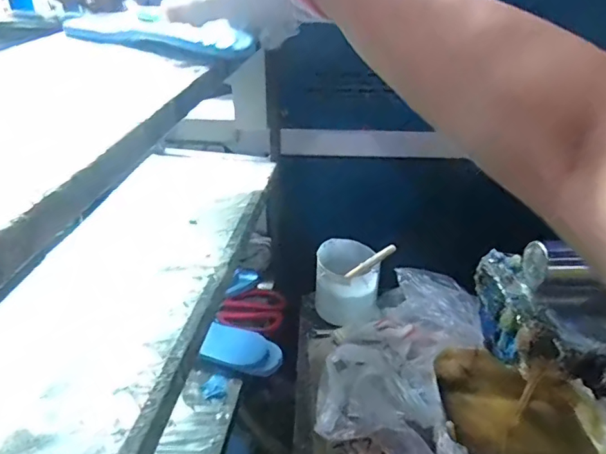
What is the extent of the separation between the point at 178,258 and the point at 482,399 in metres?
0.369

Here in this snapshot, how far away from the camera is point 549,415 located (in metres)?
0.533

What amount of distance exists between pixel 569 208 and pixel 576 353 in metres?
0.153

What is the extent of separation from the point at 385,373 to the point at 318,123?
38.8 centimetres

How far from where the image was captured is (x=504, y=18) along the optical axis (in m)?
0.270

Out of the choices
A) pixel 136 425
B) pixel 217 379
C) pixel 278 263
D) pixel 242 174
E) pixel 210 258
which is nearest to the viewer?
pixel 136 425

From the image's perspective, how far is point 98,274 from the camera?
50.3cm

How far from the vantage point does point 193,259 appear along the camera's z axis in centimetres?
51.0

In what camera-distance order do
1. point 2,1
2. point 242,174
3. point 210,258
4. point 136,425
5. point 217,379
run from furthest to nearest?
point 2,1 > point 242,174 > point 217,379 > point 210,258 > point 136,425

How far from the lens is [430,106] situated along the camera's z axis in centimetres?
33.1

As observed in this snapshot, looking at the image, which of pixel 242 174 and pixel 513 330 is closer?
pixel 513 330

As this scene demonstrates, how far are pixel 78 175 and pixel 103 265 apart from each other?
0.323 metres

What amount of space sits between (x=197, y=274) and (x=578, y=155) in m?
0.354

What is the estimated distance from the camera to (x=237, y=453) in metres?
0.665

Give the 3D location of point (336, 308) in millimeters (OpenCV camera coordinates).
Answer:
(46, 111, 652)

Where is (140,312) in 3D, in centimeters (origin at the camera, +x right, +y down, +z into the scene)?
(-15.2, 8.0, 44.5)

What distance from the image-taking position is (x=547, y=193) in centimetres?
28.9

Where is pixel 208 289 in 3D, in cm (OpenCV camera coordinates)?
(-9.3, 6.1, 46.4)

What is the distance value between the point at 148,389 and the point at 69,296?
0.555ft

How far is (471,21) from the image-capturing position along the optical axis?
28.4 centimetres

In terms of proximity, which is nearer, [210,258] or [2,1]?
[210,258]

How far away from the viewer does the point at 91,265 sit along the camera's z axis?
0.518m

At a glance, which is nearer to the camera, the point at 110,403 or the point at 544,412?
the point at 110,403
